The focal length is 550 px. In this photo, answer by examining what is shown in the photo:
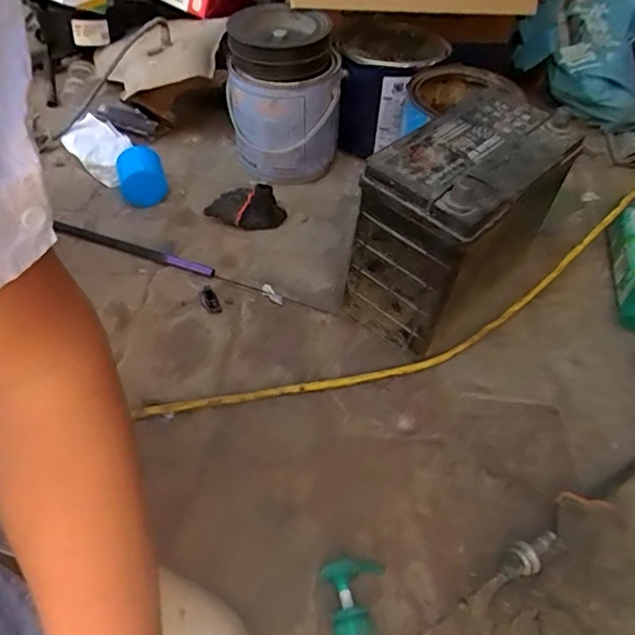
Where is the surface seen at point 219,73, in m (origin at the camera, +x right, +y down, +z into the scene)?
(-0.158, -0.393, 0.881)

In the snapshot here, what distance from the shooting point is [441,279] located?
1.665 ft

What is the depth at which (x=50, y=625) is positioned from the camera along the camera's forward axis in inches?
10.29

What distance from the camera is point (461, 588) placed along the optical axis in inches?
17.81

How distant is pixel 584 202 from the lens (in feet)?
2.584

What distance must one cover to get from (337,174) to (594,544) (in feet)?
1.991

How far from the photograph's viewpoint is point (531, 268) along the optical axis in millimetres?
737

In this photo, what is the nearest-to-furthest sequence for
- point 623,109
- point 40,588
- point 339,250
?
point 40,588 → point 339,250 → point 623,109

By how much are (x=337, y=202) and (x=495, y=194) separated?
0.364 m

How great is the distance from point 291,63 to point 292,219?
7.95 inches

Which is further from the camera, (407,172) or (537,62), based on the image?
(537,62)

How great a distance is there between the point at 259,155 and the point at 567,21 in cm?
58.7

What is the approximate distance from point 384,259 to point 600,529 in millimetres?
310

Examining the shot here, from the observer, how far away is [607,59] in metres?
0.821

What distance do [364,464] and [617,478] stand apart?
245 millimetres

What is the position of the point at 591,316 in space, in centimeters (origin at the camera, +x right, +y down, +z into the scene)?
(32.9, -0.1, 65.7)

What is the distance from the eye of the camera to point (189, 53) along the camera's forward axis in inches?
34.06

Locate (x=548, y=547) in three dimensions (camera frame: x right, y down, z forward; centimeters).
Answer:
(19.6, 19.6, 46.4)

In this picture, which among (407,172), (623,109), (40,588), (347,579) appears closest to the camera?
(40,588)

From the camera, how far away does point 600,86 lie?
2.786ft

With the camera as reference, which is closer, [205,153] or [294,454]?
[294,454]

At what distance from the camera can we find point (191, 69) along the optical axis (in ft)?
2.760

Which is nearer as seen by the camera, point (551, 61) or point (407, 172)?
point (407, 172)
